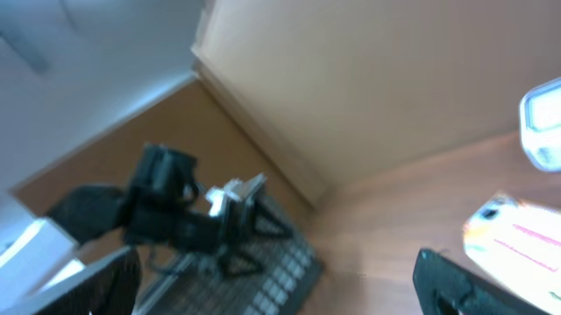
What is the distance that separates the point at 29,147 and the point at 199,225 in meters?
2.67

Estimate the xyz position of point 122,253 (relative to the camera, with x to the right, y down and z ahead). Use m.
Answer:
(-0.047, 0.029, 0.085)

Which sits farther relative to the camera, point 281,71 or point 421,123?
point 281,71

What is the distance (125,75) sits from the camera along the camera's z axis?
2.67 meters

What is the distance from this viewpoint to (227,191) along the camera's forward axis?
43.0cm

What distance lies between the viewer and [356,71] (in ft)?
2.45

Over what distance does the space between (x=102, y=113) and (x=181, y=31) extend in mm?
1195

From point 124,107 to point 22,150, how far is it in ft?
2.72

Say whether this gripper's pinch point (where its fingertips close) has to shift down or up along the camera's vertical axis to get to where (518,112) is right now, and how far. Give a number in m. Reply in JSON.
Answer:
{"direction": "up", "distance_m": 0.124}

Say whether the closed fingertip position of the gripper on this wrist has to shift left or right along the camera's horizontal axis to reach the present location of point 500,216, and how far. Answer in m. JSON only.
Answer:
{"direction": "right", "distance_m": 0.309}

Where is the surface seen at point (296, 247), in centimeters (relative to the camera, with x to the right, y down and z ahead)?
(4.7, 22.6, 70.7)

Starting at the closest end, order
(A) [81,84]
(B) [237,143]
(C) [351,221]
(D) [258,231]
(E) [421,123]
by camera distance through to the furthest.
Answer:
(D) [258,231]
(E) [421,123]
(C) [351,221]
(B) [237,143]
(A) [81,84]

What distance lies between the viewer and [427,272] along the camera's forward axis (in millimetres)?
86

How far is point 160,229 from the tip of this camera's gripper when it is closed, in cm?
29.7

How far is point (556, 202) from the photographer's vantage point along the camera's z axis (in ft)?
1.29

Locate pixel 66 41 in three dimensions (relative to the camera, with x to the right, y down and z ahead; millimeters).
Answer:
(-1894, -1030, 2517)

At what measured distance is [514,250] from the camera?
0.34 m

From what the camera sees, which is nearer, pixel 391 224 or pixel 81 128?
pixel 391 224

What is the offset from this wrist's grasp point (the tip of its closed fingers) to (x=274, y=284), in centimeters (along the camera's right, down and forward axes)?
(-0.7, 26.2, 56.0)

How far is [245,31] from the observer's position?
35.65 inches

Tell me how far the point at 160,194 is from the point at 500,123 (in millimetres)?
680

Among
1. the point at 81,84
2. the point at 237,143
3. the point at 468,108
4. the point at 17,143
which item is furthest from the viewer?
the point at 81,84

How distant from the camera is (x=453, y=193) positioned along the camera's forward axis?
572 mm

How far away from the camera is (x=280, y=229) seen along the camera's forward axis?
38.3 centimetres

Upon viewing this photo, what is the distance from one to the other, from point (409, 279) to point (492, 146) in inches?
13.54

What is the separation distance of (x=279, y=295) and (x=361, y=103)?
550mm

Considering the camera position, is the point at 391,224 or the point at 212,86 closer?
the point at 391,224
